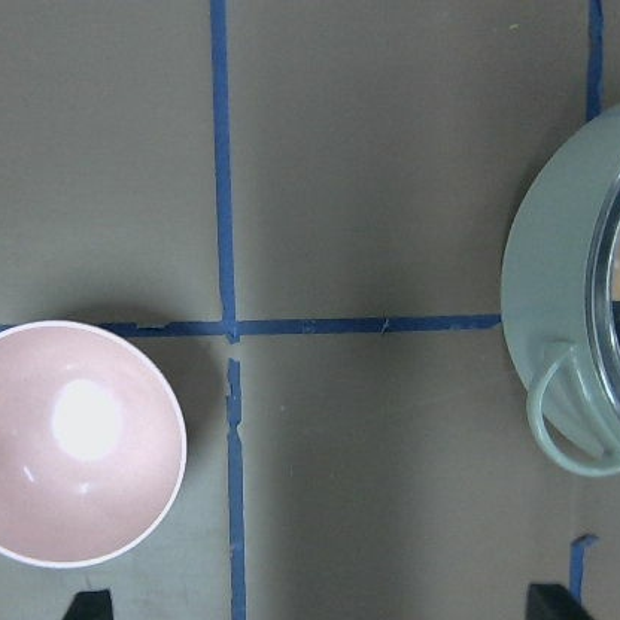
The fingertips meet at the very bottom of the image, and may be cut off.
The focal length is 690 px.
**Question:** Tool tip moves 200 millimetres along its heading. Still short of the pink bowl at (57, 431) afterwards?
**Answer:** Yes

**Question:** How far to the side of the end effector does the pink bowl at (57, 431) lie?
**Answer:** Left 6.0 inches

